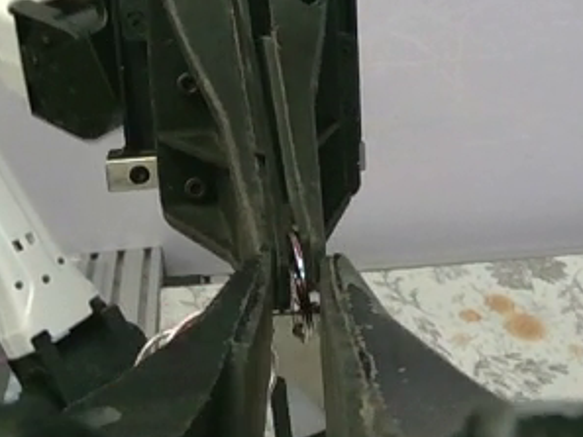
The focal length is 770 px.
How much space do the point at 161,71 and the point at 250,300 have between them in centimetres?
11.5

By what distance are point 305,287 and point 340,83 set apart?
3.50 inches

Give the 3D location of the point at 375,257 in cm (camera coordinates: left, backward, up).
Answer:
(-10.1, -92.3, -4.6)

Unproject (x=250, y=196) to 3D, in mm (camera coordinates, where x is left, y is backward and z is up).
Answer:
(9, -163, 5)

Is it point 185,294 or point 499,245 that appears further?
point 499,245

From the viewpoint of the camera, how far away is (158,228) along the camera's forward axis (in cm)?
87.1

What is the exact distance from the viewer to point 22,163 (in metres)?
0.810

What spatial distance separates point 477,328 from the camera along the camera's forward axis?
2.498 ft

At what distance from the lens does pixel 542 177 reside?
888 millimetres

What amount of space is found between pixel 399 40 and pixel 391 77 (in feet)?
0.136

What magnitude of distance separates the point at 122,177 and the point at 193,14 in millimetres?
63

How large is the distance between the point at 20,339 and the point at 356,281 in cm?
43.7

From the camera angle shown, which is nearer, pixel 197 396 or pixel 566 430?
pixel 566 430

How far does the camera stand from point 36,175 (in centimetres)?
81.9

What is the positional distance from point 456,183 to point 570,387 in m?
0.275

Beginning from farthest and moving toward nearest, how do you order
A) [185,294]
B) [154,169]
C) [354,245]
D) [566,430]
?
[354,245], [185,294], [154,169], [566,430]

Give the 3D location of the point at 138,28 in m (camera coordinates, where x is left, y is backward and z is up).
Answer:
(0.043, -0.215, 0.054)

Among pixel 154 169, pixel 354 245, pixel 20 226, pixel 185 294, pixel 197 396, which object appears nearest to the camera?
pixel 197 396

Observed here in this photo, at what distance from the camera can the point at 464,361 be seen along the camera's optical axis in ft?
2.365

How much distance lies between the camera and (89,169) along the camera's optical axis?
823 millimetres

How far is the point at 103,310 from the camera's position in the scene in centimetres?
54.9

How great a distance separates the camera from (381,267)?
916mm
